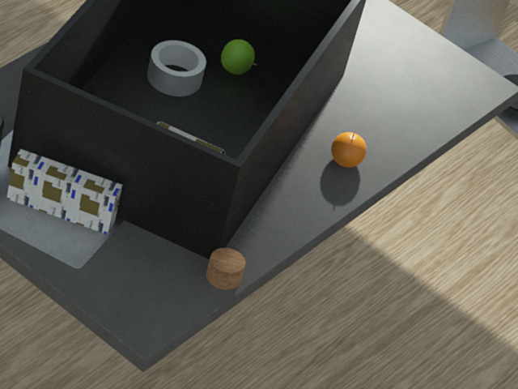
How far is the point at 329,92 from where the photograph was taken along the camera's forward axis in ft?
12.330

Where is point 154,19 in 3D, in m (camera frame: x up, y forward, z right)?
(0.333, 3.829, -0.198)

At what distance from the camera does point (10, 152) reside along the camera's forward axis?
11.267 ft

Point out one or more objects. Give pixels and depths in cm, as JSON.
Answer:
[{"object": "cylinder", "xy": [225, 268], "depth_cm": 332.6}]

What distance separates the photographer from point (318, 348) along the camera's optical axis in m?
4.231

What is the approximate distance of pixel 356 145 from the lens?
3599 mm

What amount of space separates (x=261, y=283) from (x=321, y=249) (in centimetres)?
106.3

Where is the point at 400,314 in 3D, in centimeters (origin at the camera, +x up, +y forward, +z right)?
(-25.9, 435.6, 30.6)

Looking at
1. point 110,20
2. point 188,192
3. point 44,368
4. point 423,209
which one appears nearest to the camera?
point 188,192

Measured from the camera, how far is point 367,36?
3.930m

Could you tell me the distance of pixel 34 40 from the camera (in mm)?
4774

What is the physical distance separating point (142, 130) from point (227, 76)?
499 millimetres

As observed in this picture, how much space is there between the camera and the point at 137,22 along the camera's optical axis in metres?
3.801

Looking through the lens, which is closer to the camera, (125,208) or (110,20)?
(125,208)

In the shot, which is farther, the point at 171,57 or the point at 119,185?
the point at 171,57

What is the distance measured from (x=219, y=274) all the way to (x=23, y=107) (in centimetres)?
43.1

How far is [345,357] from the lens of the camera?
4228 mm

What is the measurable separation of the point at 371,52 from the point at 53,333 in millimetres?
877
